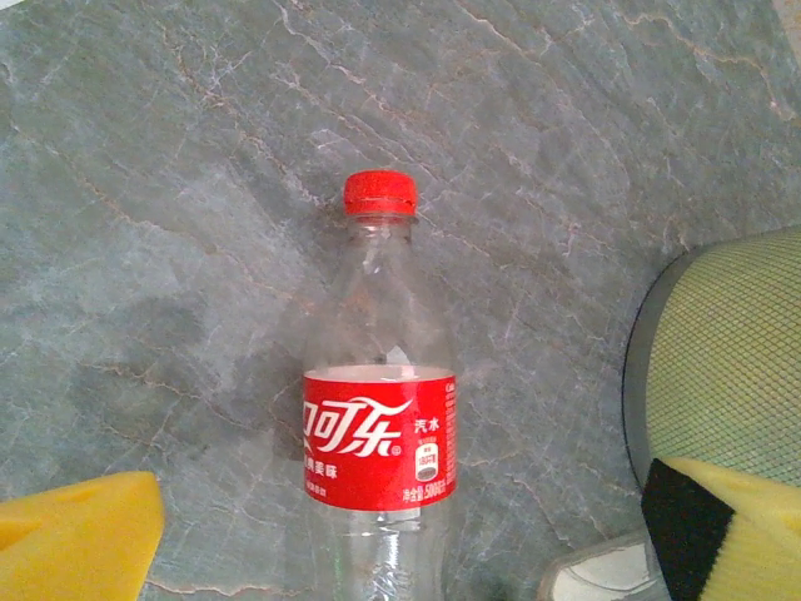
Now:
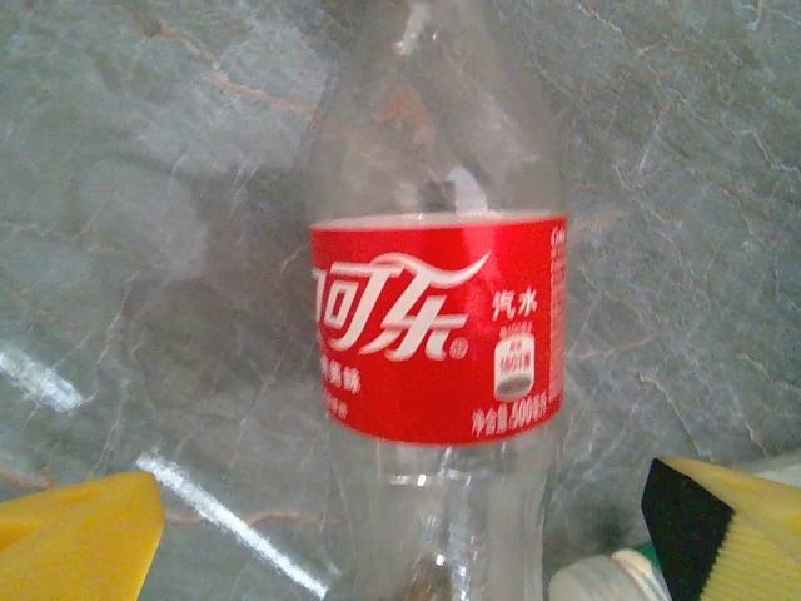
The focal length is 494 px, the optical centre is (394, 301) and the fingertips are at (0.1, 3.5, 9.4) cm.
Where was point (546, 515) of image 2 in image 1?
[451, 589]
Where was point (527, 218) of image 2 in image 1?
[433, 377]
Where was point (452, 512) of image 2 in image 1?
[388, 555]
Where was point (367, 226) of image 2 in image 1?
[346, 380]
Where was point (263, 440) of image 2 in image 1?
[248, 525]
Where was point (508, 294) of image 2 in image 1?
[423, 420]
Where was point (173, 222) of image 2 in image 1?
[206, 367]
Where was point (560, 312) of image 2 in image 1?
[452, 431]
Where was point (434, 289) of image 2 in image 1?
[383, 417]
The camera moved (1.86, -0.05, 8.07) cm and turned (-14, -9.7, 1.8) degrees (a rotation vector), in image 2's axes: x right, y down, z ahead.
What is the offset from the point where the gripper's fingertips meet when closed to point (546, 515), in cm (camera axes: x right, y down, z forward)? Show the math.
In image 1: (451, 589)
Lens distortion: small
With the camera's turn undone = (451, 589) rotated by (14, 9.7, -1.8) degrees = (535, 448)
Disparity in y = 448 − 515 = -67 px
Pixels from centre = 448 − 301 = 147 px
Depth = (focal length × move down − pixels from centre × move ahead) / disparity = (494 × (-0.05) − 147 × 8.07) / (-67) = (-24.7 − 1186.29) / (-67) = -1210.99 / (-67) = 18.1 cm
Right of the camera = (x − centre x) × depth / focal length = (546 − 394) × 18.1 / 494 = 5.6 cm
Down from the camera = (y − centre y) × depth / focal length = (515 − 301) × 18.1 / 494 = 7.8 cm
Offset = (right, down, depth) − fingertips = (5.6, 7.8, 18.1) − (0.1, 3.5, 9.4) = (5.5, 4.3, 8.7) cm
Between the fingers? no
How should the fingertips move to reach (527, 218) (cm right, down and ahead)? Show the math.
In image 1: (433, 377)
Lens distortion: small
With the camera's turn undone = (433, 377) rotated by (14, 9.7, -1.8) degrees = (519, 253)
Disparity in y = 253 − 218 = 35 px
Pixels from centre = 253 − 301 = -48 px
Depth = (focal length × move down − pixels from centre × move ahead) / disparity = (494 × (-0.05) − (-48) × 8.07) / 35 = (-24.7 − (-387.36)) / 35 = 362.66 / 35 = 10.4 cm
Right of the camera = (x − centre x) × depth / focal length = (527 − 394) × 10.4 / 494 = 2.8 cm
Down from the camera = (y − centre y) × depth / focal length = (218 − 301) × 10.4 / 494 = -1.7 cm
Offset = (right, down, depth) − fingertips = (2.8, -1.7, 10.4) − (0.1, 3.5, 9.4) = (2.7, -5.2, 1.0) cm
Between the fingers? no
